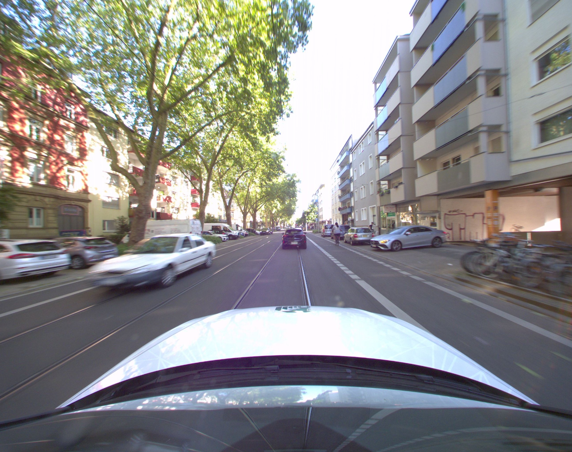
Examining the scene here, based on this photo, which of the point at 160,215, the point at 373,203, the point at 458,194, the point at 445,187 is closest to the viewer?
the point at 445,187

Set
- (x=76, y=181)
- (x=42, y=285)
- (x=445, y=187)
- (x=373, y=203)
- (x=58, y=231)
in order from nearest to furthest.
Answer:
(x=42, y=285) → (x=445, y=187) → (x=58, y=231) → (x=76, y=181) → (x=373, y=203)

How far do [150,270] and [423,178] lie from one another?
56.3 ft

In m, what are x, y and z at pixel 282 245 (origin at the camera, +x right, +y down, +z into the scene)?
(-0.62, 1.71, 17.39)

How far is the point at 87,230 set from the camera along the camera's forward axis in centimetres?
2190

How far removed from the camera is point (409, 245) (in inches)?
497

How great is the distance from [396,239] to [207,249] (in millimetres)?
10227

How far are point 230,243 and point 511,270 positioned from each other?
21344 millimetres

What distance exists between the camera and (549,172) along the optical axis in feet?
29.8

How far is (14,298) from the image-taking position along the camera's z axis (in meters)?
5.63

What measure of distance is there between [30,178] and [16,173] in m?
0.88

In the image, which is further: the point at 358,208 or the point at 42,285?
the point at 358,208

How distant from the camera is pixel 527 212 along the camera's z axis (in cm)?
1575

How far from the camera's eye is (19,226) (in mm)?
16246

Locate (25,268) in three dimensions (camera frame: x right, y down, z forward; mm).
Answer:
(-8837, 1438, 7143)

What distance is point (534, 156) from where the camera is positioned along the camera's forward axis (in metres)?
9.65

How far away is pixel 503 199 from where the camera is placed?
15797 mm

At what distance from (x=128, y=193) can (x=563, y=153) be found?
36.7 meters

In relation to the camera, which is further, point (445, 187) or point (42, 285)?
point (445, 187)

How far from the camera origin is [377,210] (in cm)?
2753

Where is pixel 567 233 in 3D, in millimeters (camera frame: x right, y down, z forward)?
(15160, 481, 11704)

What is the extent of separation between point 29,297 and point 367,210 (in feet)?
102

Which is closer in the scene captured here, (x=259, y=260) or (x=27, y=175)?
(x=259, y=260)
